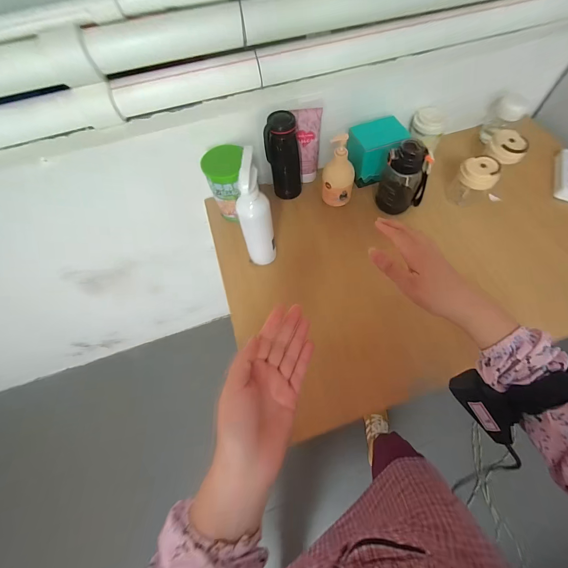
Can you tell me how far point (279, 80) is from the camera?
2.012ft

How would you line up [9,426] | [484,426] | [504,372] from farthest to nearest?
[9,426], [484,426], [504,372]

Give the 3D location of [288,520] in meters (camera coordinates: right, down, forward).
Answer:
(0.022, 0.849, 1.083)

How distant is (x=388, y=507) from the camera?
576mm

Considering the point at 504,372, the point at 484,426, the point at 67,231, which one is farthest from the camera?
the point at 67,231

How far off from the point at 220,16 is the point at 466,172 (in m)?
0.579

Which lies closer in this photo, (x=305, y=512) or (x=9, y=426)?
(x=305, y=512)

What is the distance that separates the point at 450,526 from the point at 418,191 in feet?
2.080

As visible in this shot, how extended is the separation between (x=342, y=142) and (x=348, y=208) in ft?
0.684

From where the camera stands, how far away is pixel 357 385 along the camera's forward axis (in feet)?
1.776

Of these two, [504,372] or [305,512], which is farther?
[305,512]

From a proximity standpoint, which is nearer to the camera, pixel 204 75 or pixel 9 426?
pixel 204 75

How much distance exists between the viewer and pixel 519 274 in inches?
23.03

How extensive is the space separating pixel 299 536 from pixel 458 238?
113.1cm

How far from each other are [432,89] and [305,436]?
82.3 cm

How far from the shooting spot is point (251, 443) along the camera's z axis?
247mm

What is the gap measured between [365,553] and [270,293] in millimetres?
425

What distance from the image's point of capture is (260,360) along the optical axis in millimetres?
300

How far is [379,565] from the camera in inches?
13.88

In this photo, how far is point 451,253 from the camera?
2.086ft

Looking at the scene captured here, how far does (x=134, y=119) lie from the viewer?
59.0 cm

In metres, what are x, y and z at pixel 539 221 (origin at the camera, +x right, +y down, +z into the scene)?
(0.597, -0.148, 0.627)

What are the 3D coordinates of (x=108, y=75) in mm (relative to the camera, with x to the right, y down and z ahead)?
(-316, -380, 525)
